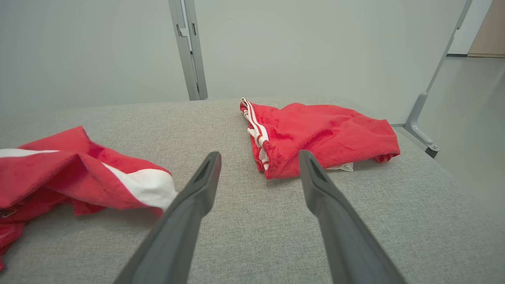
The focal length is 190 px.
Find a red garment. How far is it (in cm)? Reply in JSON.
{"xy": [62, 170], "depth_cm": 15.8}
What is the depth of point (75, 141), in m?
0.193
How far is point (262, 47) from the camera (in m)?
0.699
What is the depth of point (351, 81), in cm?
79.7
